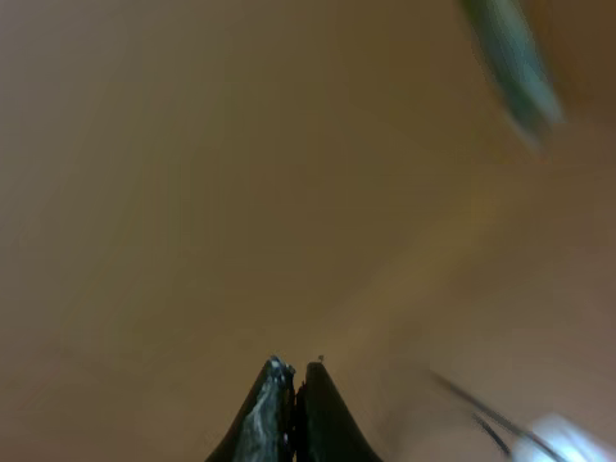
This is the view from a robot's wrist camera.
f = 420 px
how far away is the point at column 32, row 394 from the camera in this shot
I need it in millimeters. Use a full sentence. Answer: Along the camera's viewing axis, the point at column 32, row 394 is 533 millimeters out.
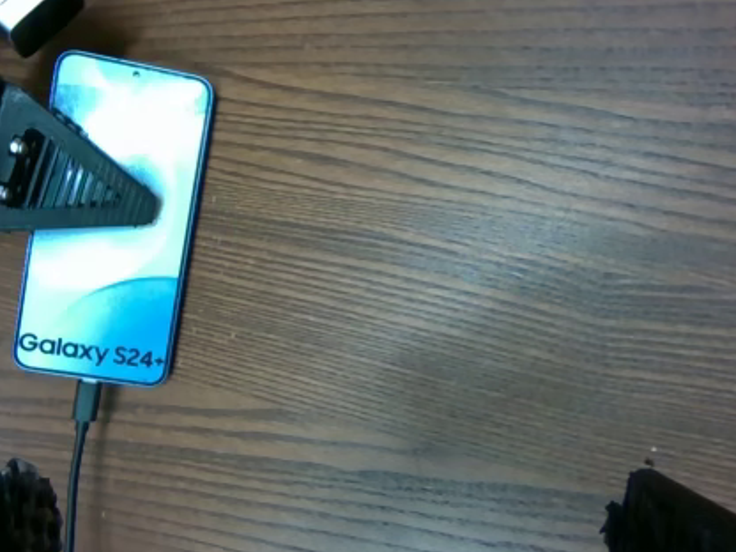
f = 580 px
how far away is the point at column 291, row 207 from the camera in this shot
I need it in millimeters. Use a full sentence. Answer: Along the camera's viewing axis, the point at column 291, row 207 is 280 millimeters out.
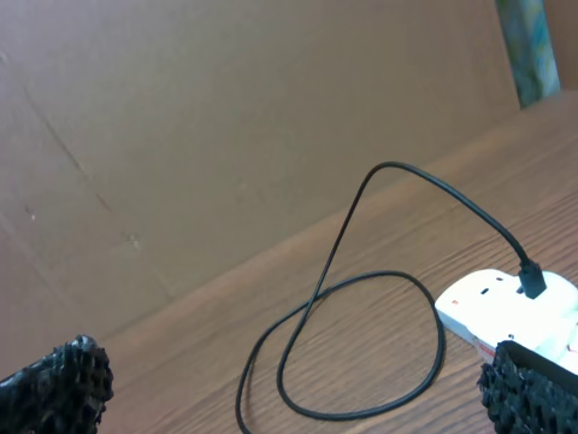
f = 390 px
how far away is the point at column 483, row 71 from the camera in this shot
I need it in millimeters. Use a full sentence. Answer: Along the camera's viewing axis, the point at column 483, row 71 is 617 millimeters out.
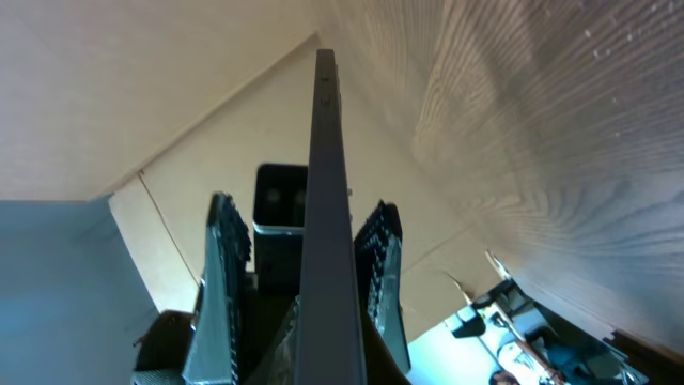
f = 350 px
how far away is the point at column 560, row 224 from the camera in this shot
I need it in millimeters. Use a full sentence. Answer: Along the camera's viewing axis, the point at column 560, row 224 is 321 millimeters out.
